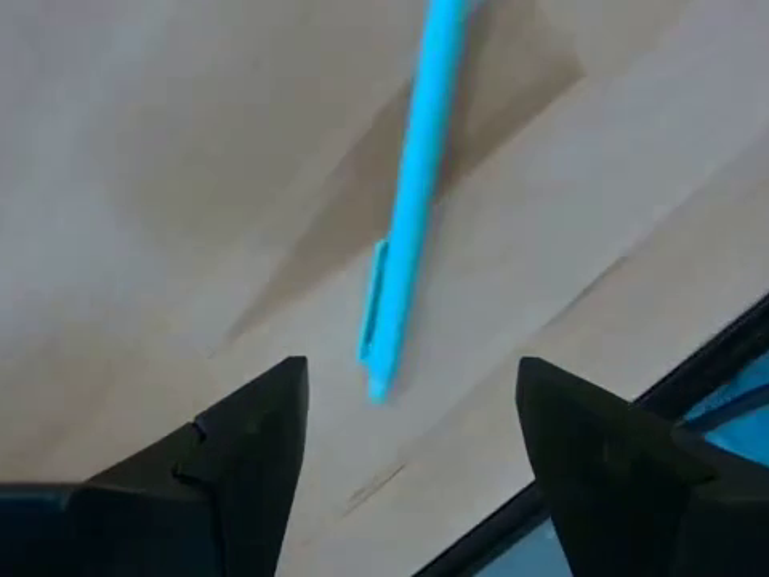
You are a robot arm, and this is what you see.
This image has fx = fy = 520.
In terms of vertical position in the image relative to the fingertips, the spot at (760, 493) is further down.
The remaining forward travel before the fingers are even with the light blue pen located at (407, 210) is 1.8 inches.
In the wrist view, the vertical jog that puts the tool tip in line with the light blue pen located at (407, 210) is 1.1 inches up.
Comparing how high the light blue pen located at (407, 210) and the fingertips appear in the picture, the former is higher.
